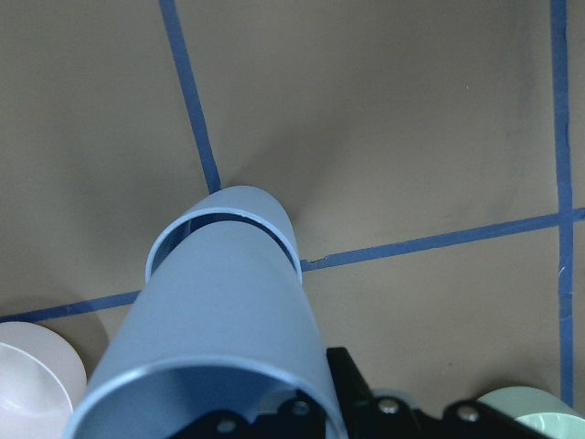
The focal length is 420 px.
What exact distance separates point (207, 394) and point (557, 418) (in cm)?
32.3

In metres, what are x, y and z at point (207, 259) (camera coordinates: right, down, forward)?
(-0.034, 0.016, 0.160)

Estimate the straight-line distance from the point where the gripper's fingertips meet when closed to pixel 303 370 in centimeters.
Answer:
4.4

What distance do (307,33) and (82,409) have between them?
0.242 metres

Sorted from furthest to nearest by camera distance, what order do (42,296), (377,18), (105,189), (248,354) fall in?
1. (42,296)
2. (105,189)
3. (377,18)
4. (248,354)

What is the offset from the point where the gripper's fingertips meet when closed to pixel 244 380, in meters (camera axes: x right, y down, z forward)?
(-0.034, 0.010, 0.020)

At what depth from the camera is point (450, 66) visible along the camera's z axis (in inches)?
10.88

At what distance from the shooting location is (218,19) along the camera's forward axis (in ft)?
0.890

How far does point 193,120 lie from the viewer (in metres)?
0.291

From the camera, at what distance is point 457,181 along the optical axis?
0.981 feet

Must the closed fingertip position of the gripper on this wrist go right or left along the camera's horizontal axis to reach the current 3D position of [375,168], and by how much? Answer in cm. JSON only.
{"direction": "right", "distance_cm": 4.4}

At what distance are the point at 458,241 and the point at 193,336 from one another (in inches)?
9.66

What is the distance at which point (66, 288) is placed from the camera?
1.089ft

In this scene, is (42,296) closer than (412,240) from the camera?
No

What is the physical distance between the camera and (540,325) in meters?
0.331

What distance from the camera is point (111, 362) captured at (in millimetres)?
119

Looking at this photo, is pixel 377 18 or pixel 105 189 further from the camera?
pixel 105 189

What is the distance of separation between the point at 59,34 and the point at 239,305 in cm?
24.9

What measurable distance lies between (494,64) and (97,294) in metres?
0.333

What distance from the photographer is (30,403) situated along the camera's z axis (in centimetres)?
36.2

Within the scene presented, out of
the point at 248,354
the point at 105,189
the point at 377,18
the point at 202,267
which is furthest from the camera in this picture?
the point at 105,189

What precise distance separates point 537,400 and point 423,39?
27.9cm

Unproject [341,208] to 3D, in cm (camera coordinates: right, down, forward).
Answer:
(3.1, -0.6, 30.7)

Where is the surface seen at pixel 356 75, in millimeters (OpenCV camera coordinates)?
(38, -93, 279)

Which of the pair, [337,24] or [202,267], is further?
[337,24]

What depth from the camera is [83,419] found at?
0.121 metres

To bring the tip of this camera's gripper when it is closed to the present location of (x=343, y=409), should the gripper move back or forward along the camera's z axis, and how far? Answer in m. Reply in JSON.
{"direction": "back", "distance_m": 0.038}
